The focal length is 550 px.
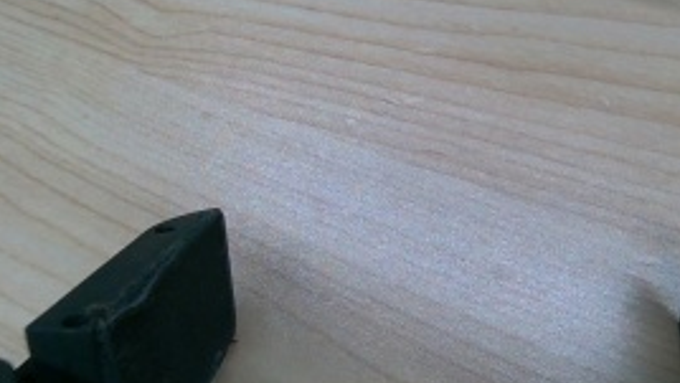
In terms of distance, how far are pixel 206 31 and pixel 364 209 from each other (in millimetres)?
63

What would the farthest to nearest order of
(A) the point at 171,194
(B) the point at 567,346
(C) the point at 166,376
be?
(A) the point at 171,194 → (B) the point at 567,346 → (C) the point at 166,376

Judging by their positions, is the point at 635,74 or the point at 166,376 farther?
the point at 635,74

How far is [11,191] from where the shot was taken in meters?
0.123

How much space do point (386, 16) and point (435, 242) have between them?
0.203 feet

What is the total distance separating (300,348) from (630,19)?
11.2 centimetres

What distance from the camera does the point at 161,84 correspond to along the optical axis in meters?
0.134

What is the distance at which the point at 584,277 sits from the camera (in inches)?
3.96

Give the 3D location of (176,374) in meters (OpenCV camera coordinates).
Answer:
(-0.022, 0.025, 0.076)

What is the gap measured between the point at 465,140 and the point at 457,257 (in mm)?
28

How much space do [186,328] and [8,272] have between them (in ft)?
0.182

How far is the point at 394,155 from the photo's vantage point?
0.389ft

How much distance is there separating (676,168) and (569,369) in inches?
2.02

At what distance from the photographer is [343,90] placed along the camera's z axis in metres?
0.129

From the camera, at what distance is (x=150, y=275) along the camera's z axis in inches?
2.83

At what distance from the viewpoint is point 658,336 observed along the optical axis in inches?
3.69

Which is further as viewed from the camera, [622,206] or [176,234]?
[622,206]

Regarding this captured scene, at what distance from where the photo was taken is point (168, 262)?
0.246 ft

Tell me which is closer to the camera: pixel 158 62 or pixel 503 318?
pixel 503 318

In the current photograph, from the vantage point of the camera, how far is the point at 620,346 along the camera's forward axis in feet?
0.307

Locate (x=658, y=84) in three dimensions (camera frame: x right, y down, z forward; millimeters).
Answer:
(74, -25, 121)

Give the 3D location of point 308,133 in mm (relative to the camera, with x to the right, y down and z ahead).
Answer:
(-6, -13, 124)

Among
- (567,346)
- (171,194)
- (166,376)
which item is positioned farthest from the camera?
(171,194)
